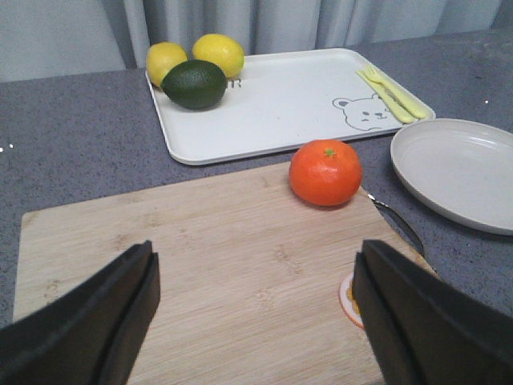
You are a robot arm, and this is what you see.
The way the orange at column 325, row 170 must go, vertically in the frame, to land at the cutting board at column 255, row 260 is down.
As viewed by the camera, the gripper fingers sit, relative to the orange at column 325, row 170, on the left.
